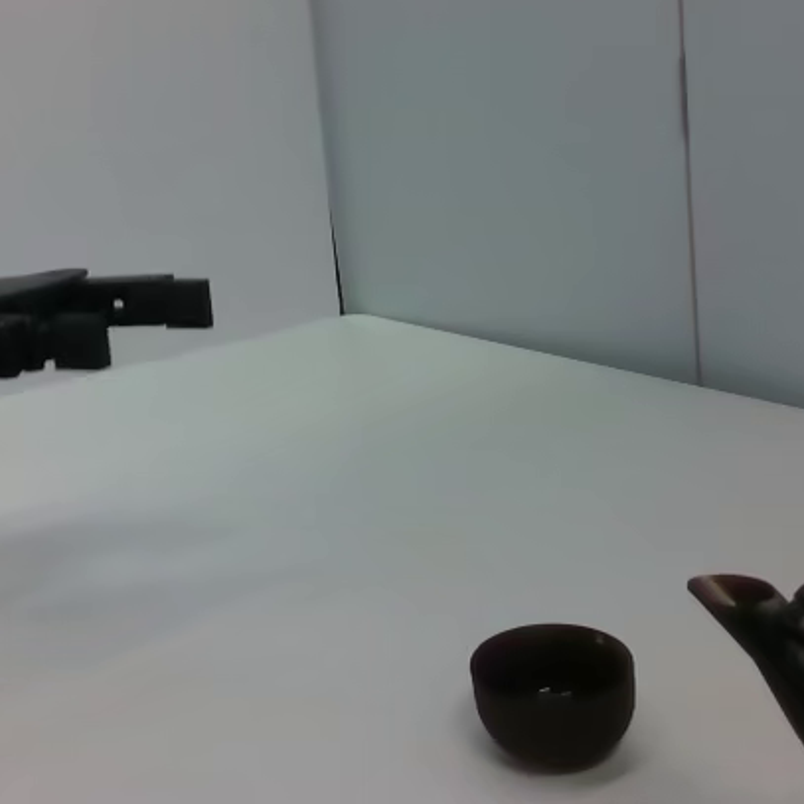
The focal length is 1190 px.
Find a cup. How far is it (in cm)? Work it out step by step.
Pixel: (552, 686)
Endpoints: (475, 698), (635, 698)
Size in pixels = 635 - 475 = 160 px
Physical size: about 4.8 cm
Distance = focal length * physical size / size in pixels = 1190 * 4.8 / 160 = 35.7 cm
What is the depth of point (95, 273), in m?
0.93
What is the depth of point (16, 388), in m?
0.91
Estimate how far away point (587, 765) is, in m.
0.37
